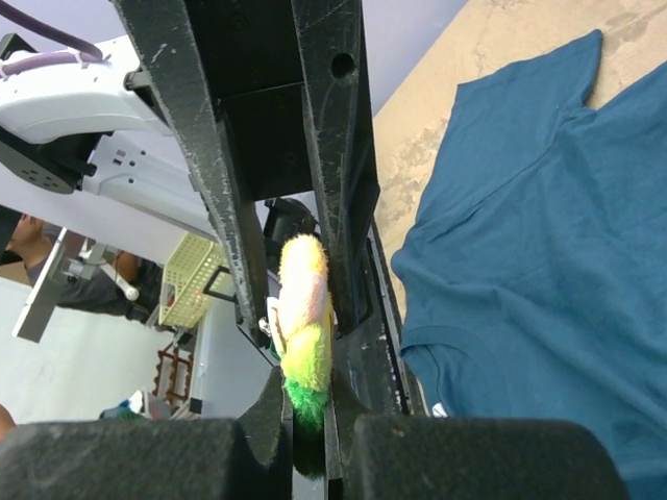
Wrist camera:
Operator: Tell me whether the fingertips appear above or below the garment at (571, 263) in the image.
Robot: below
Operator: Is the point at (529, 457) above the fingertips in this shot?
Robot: no
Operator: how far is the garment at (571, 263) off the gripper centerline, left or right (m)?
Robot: right by 0.195 m
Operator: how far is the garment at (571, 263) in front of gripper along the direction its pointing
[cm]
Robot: 16.0 cm
